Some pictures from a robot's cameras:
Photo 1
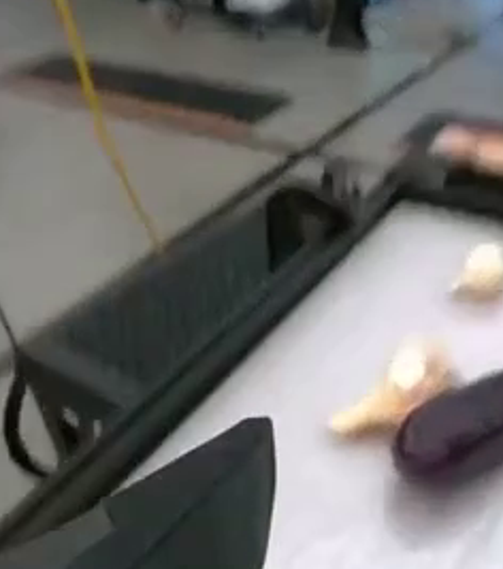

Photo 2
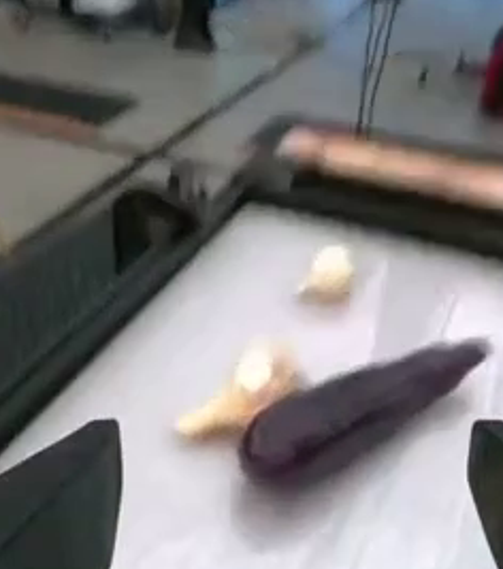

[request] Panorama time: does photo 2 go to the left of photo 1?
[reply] no
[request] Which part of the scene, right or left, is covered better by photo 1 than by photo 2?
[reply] left
